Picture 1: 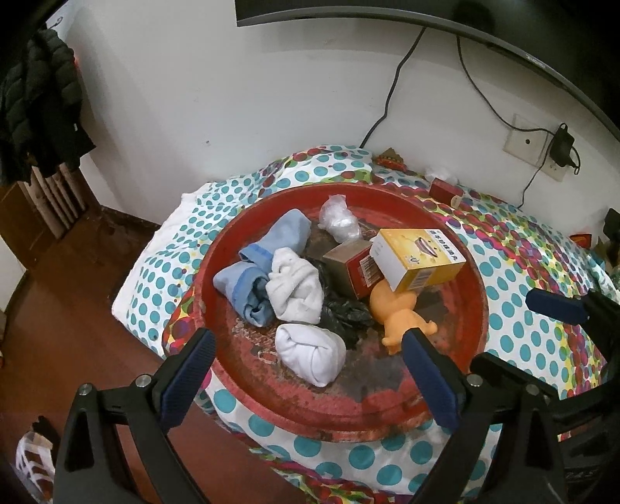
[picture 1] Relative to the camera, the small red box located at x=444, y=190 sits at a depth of thirty-six centimetres.
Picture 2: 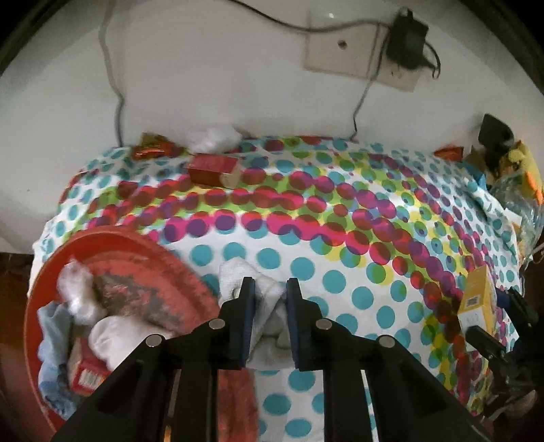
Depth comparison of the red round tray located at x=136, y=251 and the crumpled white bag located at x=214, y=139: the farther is the crumpled white bag.
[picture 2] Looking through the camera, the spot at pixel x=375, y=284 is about nineteen centimetres away.
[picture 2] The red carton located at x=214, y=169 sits twenty-three centimetres from the camera.
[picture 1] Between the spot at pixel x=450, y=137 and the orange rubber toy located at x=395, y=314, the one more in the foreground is the orange rubber toy located at x=395, y=314.
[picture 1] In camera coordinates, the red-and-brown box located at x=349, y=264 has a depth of twenty-two centimetres.
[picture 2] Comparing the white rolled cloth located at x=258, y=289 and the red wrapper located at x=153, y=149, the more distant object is the red wrapper.
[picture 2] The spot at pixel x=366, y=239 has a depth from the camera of twenty-two centimetres.
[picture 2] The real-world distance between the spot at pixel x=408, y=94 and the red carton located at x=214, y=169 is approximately thirty centimetres.
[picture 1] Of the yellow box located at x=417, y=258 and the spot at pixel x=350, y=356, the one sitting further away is the spot at pixel x=350, y=356.
